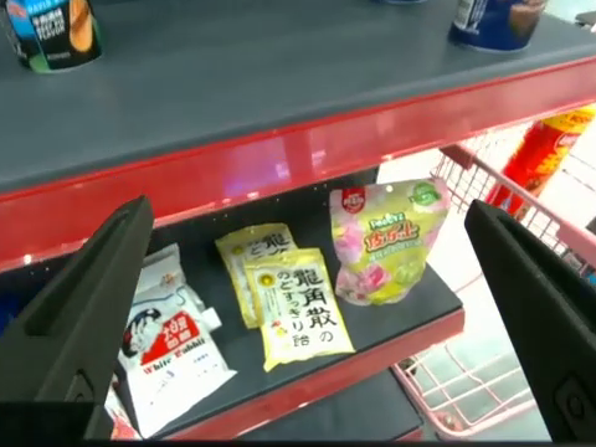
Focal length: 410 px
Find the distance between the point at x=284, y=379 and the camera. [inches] It's 22.2 inches away.
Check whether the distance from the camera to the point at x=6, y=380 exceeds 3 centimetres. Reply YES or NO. YES
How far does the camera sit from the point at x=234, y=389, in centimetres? It's about 54.9 centimetres away.
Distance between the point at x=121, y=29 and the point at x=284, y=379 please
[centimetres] The distance is about 46.5 centimetres.
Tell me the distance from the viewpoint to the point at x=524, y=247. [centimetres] Roughly 11.2 centimetres.
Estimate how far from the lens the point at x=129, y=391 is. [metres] Looks like 0.525 metres.
